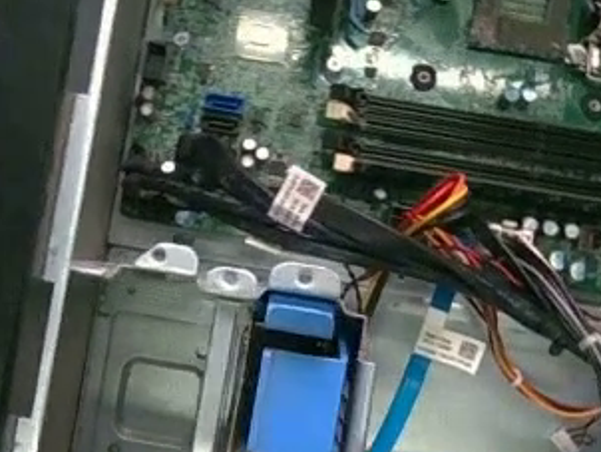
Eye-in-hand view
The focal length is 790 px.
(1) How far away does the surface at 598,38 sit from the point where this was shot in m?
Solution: 0.344 m.
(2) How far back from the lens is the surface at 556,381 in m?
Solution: 0.350 m.
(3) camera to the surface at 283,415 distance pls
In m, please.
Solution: 0.193 m.
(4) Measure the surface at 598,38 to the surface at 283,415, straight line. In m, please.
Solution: 0.237 m.
